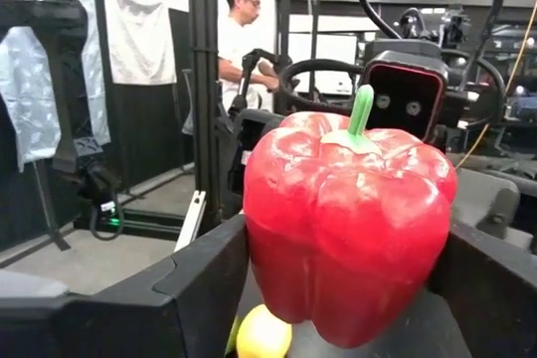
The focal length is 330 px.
1. How far should the hand move laterally to line up with the pepper at 347,219? Reply in plain English.
Roughly 0.3 centimetres to the left for the pepper at 347,219.
2. Give the depth of the pepper at 347,219 relative to the camera. Reply in plain English.
8.0 centimetres.
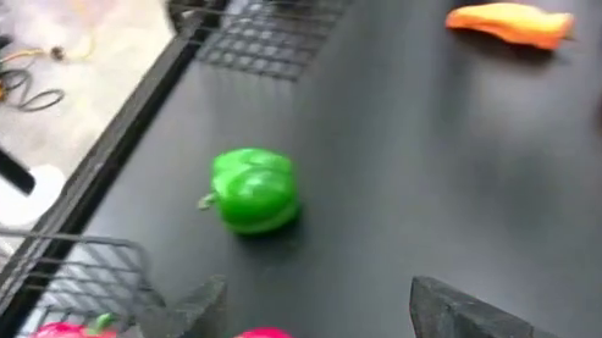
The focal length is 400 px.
3. How far should the hand move laterally to line up with the green bell pepper? Reply in plain English.
Roughly 4.0 centimetres to the left for the green bell pepper.
4. Give the depth of the green bell pepper relative to the camera. Reply in plain English.
34.0 centimetres.
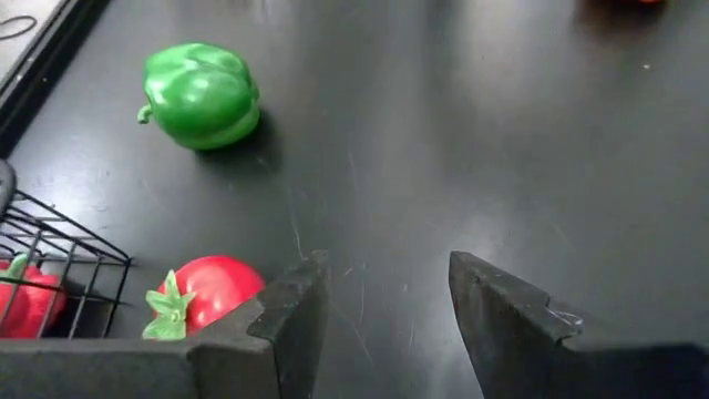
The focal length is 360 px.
5. How far should the hand move laterally to line up with the tomato at 205,290? Reply in plain English.
Roughly 9.3 centimetres to the left for the tomato at 205,290.
6. Give the depth of the tomato at 205,290 relative to the camera. Reply in plain English.
19.5 centimetres.
